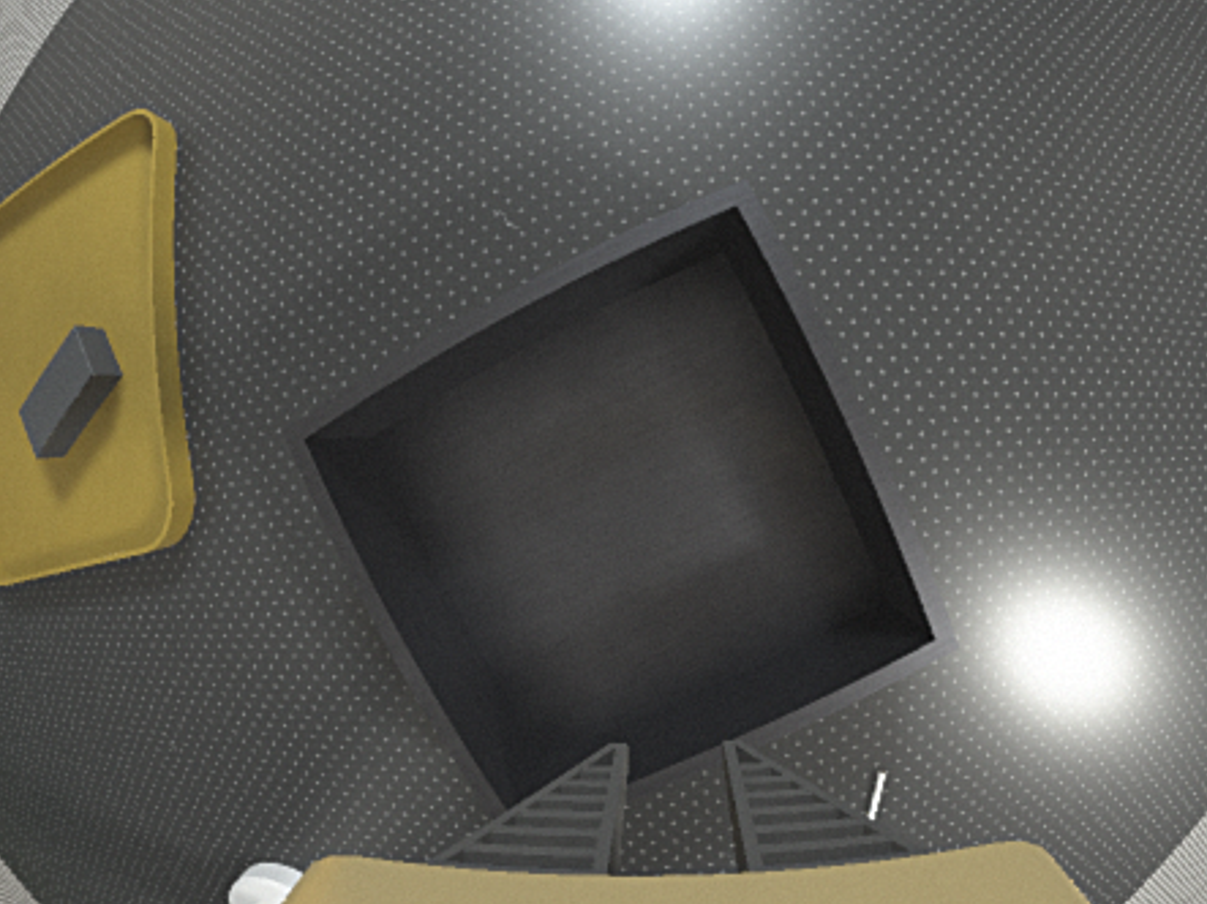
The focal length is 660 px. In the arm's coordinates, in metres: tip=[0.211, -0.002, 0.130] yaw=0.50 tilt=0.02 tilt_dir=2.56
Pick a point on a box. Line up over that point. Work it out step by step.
Box: pixel (69, 390)
Where the gripper would land: (674, 606)
Offset right in the picture: about -0.342 m
Offset up in the picture: about 0.127 m
Picture right, in the arm's axes = (cos(yaw), sin(yaw)) = (cos(0.50), sin(0.50)) = (0.878, 0.479)
Picture up, in the arm's axes = (-sin(yaw), cos(yaw)) = (-0.479, 0.878)
Move = offset right * picture right + offset up * picture up = -0.342 * (0.878, 0.479) + 0.127 * (-0.479, 0.878) = (-0.361, -0.052) m
Goal = tip + move = (0.211, -0.002) + (-0.361, -0.052) = (-0.150, -0.054) m
Distance to move = sqrt((-0.361)^2 + (-0.052)^2) = 0.365 m
Lined up before the move (within 0.02 m)? 0.365 >= 0.02, so no
